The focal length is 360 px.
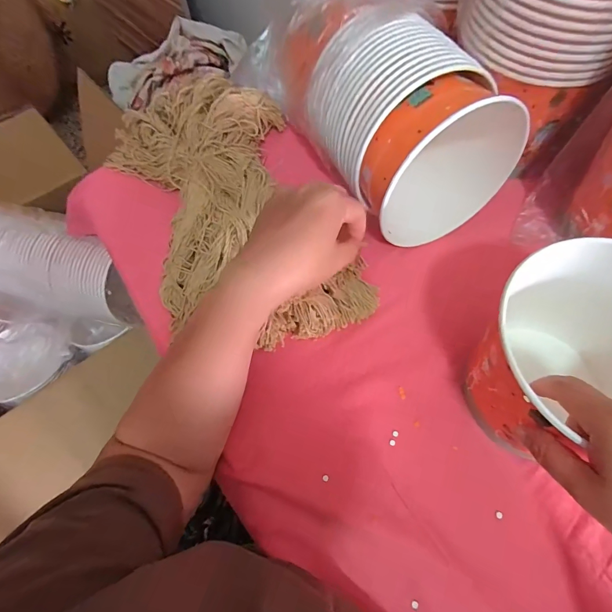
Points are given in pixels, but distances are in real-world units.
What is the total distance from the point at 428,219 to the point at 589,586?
36.7 centimetres

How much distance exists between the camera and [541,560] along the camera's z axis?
0.273m

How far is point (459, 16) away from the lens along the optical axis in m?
0.383

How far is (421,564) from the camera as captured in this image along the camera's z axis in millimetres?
282

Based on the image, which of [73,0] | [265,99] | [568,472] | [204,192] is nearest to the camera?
[568,472]

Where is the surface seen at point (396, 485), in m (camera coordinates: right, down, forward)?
(0.083, 0.164, 0.312)

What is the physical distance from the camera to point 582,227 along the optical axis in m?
0.385

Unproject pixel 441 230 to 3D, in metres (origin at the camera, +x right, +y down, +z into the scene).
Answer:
(0.166, -0.090, 0.426)

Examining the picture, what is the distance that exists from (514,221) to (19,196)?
134.5cm

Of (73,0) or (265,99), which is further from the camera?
(73,0)

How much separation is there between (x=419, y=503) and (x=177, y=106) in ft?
1.778

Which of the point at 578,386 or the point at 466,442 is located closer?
the point at 578,386

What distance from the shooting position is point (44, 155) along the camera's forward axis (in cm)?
117.1

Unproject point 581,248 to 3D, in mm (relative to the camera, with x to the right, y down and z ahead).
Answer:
(213, -44, 264)

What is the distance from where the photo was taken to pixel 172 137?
0.475 meters

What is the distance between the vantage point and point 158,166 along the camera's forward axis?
0.466 meters

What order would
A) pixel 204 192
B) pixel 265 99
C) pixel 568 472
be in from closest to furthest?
pixel 568 472 < pixel 204 192 < pixel 265 99

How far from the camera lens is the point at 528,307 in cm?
34.6

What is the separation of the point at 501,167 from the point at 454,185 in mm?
50

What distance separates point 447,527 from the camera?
0.954ft

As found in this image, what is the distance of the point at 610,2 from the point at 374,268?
28.9 cm

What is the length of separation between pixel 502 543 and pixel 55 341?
0.771m

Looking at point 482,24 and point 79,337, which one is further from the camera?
point 79,337
